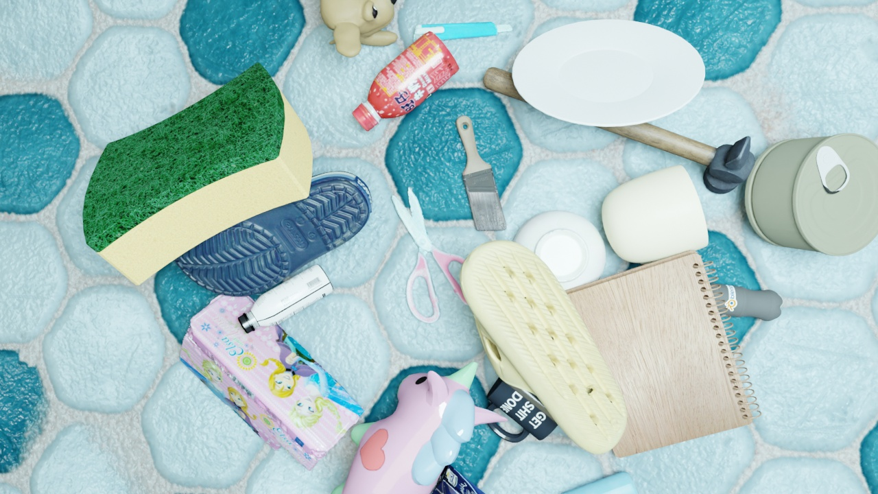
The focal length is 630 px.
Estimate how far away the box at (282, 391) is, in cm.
78.9
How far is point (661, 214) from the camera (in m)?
0.673
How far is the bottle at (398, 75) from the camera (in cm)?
76.9
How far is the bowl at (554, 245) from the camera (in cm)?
74.0
